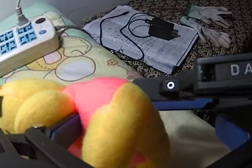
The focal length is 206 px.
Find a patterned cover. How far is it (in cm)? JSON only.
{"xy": [241, 10], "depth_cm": 77.2}
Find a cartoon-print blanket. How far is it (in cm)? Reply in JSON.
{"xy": [95, 58], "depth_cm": 32.8}
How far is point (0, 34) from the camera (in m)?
0.314
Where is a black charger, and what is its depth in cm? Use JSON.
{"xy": [161, 28], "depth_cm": 55.5}
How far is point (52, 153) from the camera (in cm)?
6.9
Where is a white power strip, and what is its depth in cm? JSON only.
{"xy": [17, 44], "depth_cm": 29.7}
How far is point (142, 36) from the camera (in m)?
0.561
